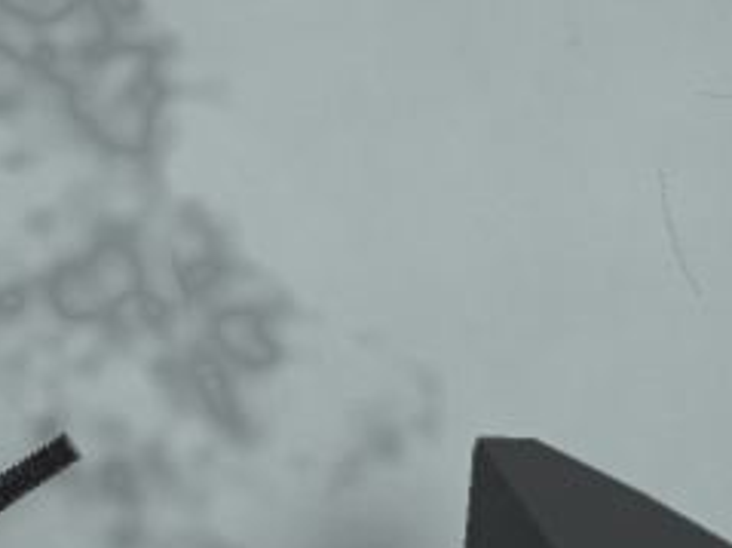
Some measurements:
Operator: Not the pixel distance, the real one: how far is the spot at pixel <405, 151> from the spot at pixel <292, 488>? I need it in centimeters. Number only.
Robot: 4.2
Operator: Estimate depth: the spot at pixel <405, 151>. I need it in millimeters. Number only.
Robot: 150
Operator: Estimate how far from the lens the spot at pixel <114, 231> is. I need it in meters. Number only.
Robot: 0.147
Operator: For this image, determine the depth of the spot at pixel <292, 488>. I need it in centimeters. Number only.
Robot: 14.1
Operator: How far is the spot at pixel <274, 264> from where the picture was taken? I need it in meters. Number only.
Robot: 0.147
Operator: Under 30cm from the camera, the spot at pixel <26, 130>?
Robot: yes
